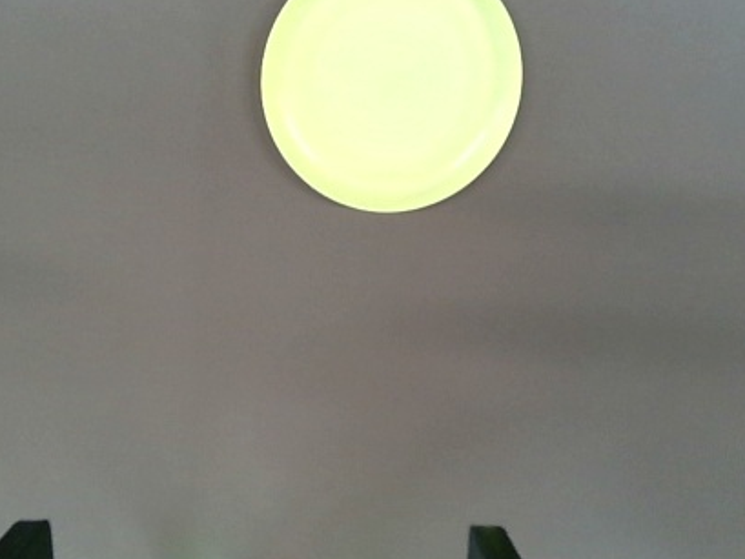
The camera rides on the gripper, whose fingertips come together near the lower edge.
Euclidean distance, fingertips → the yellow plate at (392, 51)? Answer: 16.4 in
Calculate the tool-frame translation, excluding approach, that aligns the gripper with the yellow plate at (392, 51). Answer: 2.8 in right, 7.4 in up
